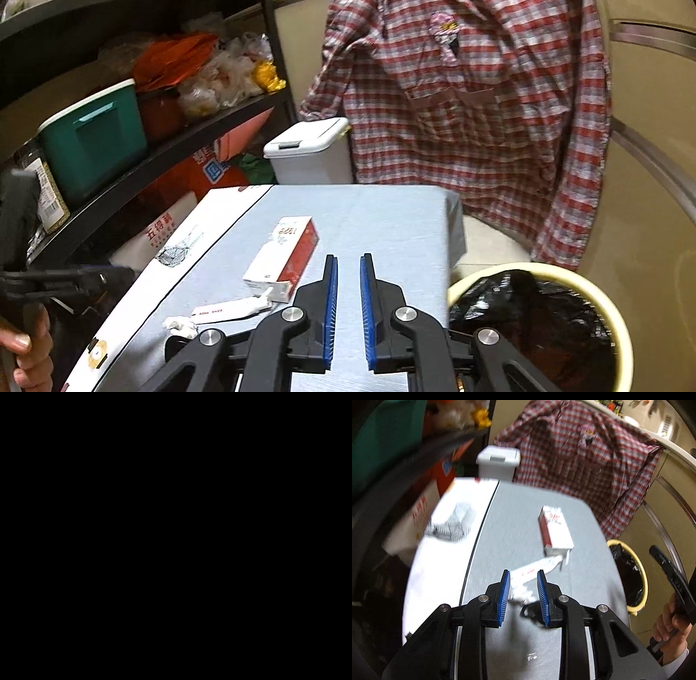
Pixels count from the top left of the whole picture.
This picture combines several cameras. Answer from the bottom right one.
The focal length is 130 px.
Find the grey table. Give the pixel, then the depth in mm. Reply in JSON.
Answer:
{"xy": [530, 512], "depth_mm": 348}

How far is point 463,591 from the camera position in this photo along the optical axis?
189 millimetres

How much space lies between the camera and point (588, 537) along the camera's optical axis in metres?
0.347

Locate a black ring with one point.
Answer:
(530,612)

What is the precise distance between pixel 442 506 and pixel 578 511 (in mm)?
413

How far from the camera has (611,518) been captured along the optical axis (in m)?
0.629

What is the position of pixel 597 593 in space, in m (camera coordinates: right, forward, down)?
(0.163, 0.243, 0.118)

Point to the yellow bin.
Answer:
(639,574)

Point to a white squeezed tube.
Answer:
(534, 569)

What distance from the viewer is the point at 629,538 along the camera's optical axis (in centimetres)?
53.9

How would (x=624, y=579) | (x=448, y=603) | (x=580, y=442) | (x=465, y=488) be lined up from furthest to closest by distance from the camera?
1. (x=580, y=442)
2. (x=624, y=579)
3. (x=465, y=488)
4. (x=448, y=603)

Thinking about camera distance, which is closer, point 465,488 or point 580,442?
point 465,488

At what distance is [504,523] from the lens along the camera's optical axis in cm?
30.2

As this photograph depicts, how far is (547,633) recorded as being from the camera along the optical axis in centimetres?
17.9

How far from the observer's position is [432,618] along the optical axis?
0.049m

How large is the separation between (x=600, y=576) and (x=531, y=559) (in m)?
0.176

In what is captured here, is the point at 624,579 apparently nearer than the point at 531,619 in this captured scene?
No

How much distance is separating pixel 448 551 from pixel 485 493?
201 mm

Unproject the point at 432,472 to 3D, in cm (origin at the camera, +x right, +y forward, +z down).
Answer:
(-29.2, 30.6, -21.6)

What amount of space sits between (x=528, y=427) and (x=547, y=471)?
1.041ft

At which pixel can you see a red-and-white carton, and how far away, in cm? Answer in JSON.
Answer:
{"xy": [555, 529], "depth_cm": 27.3}

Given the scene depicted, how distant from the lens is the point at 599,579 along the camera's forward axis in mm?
267
